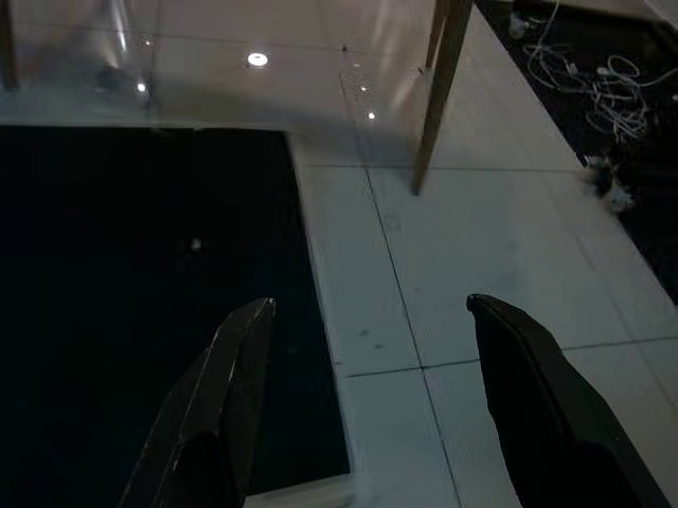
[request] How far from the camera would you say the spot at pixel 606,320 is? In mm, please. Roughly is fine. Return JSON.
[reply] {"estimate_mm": 998}
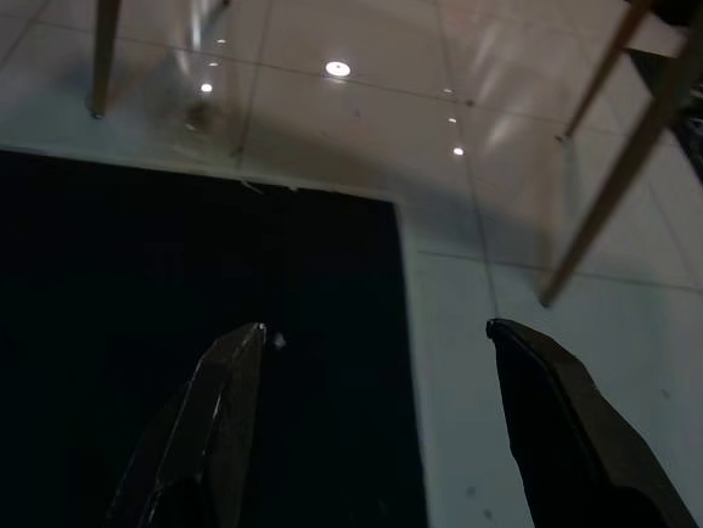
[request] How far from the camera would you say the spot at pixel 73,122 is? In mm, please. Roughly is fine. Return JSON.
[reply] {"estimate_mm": 981}
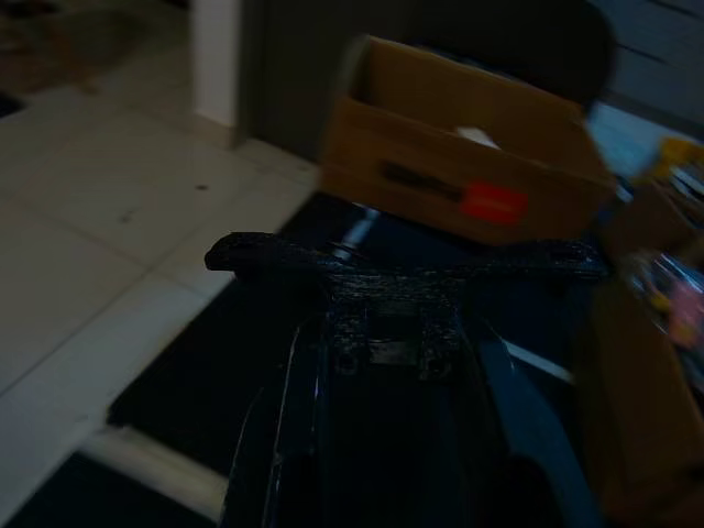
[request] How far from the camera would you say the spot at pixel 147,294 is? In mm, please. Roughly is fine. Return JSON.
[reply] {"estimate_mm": 1002}
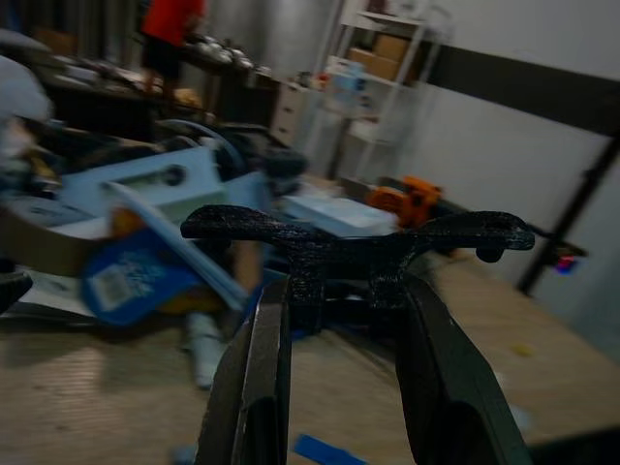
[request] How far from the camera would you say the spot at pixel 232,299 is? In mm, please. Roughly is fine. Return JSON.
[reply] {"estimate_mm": 302}
